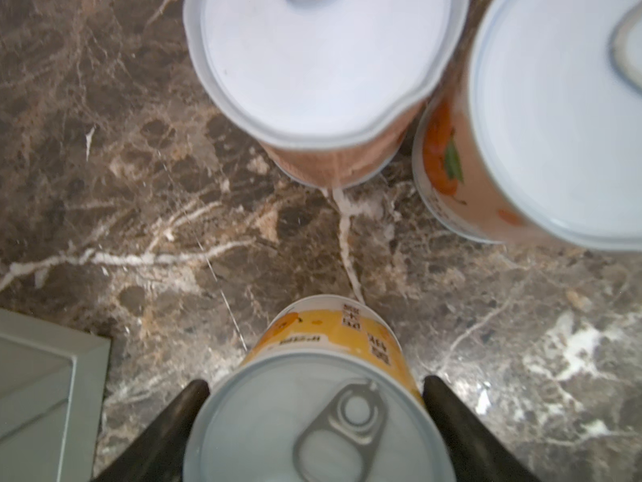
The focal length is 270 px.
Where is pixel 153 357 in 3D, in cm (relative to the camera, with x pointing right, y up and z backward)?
(-9.1, -5.9, -14.5)

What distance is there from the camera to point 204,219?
0.458 ft

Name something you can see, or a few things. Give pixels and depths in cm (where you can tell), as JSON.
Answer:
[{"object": "peach can", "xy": [322, 70], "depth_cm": 7.2}, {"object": "orange-fruit can", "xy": [580, 125], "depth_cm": 6.6}, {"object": "orange-yellow can", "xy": [327, 333]}]

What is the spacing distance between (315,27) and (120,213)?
0.448 ft

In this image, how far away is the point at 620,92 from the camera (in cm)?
6.5

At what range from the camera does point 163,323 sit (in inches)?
5.66

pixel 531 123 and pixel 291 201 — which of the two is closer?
pixel 531 123

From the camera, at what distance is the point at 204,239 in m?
0.140

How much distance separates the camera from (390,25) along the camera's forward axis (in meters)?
0.070

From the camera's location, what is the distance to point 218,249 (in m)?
0.139

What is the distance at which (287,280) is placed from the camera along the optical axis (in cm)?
13.6

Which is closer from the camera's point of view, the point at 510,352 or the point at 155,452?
the point at 155,452

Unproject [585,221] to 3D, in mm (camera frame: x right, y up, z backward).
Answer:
(64, 5, -66)

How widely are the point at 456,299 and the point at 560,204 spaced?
2.78 inches

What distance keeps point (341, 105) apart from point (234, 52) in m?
0.032

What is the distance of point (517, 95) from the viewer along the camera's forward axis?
6.7cm

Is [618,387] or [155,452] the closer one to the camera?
[155,452]

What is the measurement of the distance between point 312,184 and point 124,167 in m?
0.105
